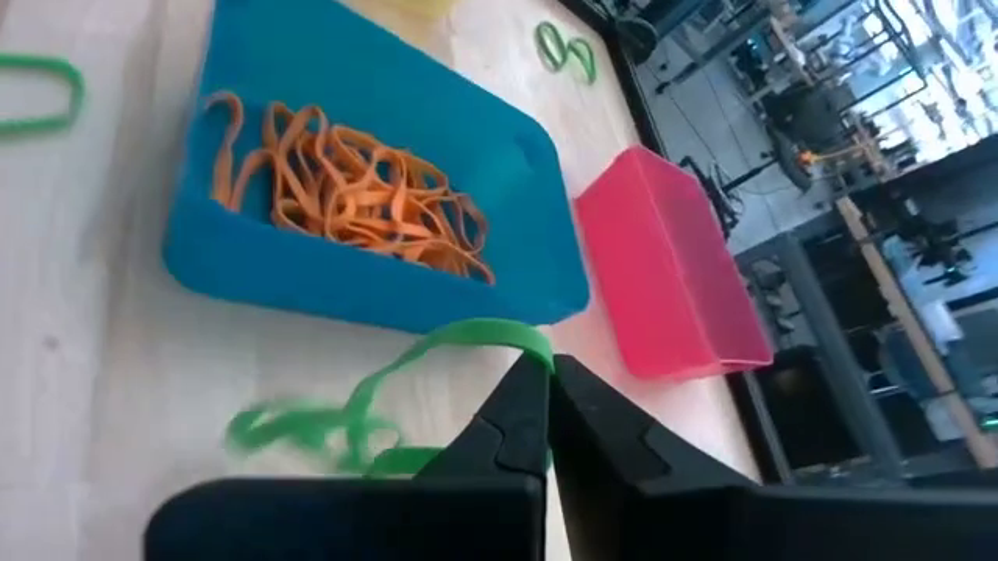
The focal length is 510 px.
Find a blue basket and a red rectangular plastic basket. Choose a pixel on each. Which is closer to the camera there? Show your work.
Blue basket: pixel (300, 53), depth ≈ 22.2 cm
Red rectangular plastic basket: pixel (680, 310), depth ≈ 34.5 cm
Depths: 22.2 < 34.5
Answer: blue basket
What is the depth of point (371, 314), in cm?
22.3
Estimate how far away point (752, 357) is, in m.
0.416
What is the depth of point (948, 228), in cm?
221.9
